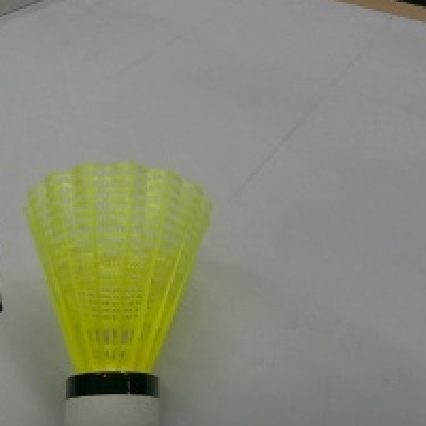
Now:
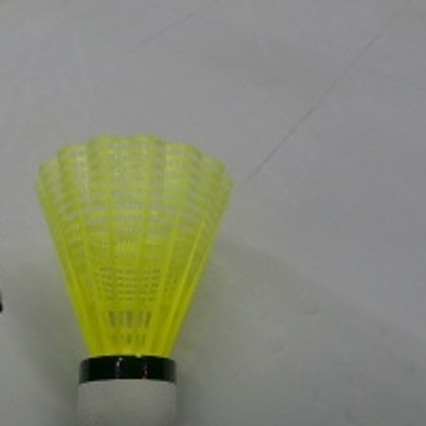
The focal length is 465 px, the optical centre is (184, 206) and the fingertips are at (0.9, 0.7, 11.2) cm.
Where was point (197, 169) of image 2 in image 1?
[176, 193]
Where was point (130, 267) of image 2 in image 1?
[115, 286]
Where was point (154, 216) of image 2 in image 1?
[136, 238]
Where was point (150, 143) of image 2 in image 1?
[132, 170]
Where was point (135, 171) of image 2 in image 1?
[117, 196]
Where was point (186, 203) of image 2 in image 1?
[166, 226]
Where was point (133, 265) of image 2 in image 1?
[117, 284]
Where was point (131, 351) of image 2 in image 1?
[115, 368]
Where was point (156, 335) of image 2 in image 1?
[139, 352]
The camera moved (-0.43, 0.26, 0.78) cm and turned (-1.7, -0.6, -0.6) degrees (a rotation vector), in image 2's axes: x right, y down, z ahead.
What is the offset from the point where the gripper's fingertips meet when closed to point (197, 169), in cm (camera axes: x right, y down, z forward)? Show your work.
Same point in image 1: (176, 193)
Lens distortion: small
Corrected for the turn = (176, 193) rotated by (1.7, 0.6, 0.6) degrees = (181, 179)
Shift in x = 181 - 197 = -16 px
Pixels from centre = 181 - 184 = -3 px
Depth = (focal length · move right - pixels from centre · move ahead) / shift = (465 · (-0.43) - (-3) · 0.78) / (-16) = (-199.95 - (-2.34)) / (-16) = -197.61 / (-16) = 12.4 cm
Right of the camera = (x - centre x) · depth / focal length = (197 - 184) · 12.4 / 465 = 0.3 cm
Down from the camera = (y - centre y) · depth / focal length = (169 - 206) · 12.4 / 465 = -1.0 cm
From the fingertips = (right, down, depth) - fingertips = (0.3, -1.0, 12.4) - (0.9, 0.7, 11.2) = (-0.6, -1.7, 1.2) cm
If I closed now, would that point be between the fingertips? no
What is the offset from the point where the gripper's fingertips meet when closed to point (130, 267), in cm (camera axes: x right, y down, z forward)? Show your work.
Same point in image 1: (115, 286)
Lens distortion: small, but the shift is too small to rely on once the turn is undone
Depth by eye ≈ 12.4 cm
Right of the camera = (x - centre x) · depth / focal length = (130 - 184) · 12.4 / 465 = -1.4 cm
Down from the camera = (y - centre y) · depth / focal length = (267 - 206) · 12.4 / 465 = 1.6 cm
From the fingertips = (right, down, depth) - fingertips = (-1.4, 1.6, 12.4) - (0.9, 0.7, 11.2) = (-2.3, 0.9, 1.2) cm
If I closed now, would that point be between the fingertips? maybe
